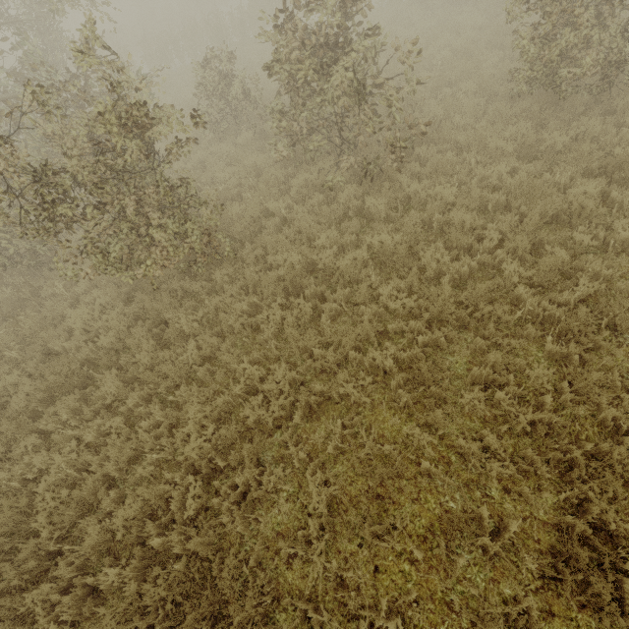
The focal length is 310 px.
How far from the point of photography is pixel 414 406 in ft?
15.3

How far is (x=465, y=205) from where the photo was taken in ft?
20.2

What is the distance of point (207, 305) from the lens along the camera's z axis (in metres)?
6.91

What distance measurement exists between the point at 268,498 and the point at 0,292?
8.67 metres

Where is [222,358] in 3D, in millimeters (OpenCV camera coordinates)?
(-1559, 742, 5336)

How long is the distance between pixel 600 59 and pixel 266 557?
1076 cm

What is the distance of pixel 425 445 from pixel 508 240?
168 inches

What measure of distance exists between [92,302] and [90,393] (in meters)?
2.44

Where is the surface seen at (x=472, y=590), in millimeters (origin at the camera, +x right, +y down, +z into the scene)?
(1642, 2869, 3273)

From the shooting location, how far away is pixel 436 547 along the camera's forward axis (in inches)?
145

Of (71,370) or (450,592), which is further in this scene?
(71,370)

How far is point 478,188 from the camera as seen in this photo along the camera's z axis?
634 centimetres

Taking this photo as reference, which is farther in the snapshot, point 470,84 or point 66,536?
point 470,84

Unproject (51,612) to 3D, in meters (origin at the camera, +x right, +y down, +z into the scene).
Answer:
(-3.37, 3.83, 4.04)

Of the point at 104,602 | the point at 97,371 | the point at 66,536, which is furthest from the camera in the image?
the point at 97,371

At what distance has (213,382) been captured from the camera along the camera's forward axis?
18.7ft

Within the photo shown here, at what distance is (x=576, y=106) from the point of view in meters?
7.83

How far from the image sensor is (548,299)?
4844mm

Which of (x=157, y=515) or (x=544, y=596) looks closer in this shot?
(x=544, y=596)

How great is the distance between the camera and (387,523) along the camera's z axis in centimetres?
362

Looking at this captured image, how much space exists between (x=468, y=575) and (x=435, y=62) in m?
13.5

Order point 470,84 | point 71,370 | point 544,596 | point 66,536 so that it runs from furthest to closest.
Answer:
point 470,84 > point 71,370 > point 66,536 > point 544,596

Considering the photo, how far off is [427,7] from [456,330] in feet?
54.9
